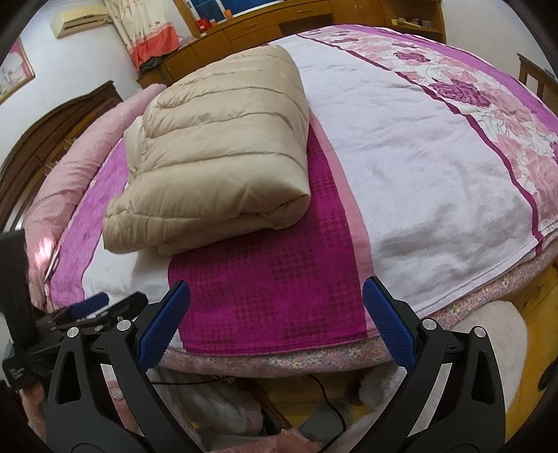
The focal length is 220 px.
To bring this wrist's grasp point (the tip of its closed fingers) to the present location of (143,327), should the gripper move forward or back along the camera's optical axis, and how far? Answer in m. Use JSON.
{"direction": "back", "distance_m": 0.064}

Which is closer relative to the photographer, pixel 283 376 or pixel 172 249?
pixel 283 376

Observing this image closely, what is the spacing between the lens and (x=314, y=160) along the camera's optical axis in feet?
0.725

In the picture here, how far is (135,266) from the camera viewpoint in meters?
0.236

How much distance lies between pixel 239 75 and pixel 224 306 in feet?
0.792

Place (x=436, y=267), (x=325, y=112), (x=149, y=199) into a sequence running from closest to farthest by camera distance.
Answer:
(x=436, y=267)
(x=149, y=199)
(x=325, y=112)

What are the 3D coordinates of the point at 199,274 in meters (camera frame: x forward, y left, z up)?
(0.187, 0.073, -0.050)

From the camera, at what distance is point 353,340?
0.138 m

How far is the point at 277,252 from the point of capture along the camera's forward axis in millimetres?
172

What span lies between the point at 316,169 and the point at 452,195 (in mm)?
138

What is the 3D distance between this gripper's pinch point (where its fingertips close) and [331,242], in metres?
0.053

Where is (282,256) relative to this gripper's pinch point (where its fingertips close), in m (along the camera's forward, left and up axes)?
(0.040, -0.004, 0.009)

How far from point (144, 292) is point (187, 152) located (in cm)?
17.2

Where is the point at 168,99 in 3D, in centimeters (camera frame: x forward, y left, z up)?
(21.8, 14.1, 16.0)

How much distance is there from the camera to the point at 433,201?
0.469 feet

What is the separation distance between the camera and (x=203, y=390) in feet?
1.013

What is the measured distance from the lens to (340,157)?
0.700ft

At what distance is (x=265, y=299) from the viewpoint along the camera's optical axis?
0.168m

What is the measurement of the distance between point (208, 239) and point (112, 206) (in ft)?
0.434

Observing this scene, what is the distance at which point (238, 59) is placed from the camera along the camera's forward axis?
0.744ft

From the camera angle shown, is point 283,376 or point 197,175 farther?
point 283,376

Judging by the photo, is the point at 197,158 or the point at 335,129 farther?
the point at 335,129

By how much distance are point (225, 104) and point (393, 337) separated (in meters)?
0.212

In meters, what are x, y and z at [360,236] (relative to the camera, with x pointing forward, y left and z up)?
(0.149, -0.062, -0.011)

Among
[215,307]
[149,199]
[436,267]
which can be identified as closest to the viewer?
[436,267]

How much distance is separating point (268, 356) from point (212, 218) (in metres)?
0.127

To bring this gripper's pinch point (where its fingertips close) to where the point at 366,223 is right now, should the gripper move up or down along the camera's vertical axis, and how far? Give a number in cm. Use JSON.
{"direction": "up", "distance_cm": 3.6}
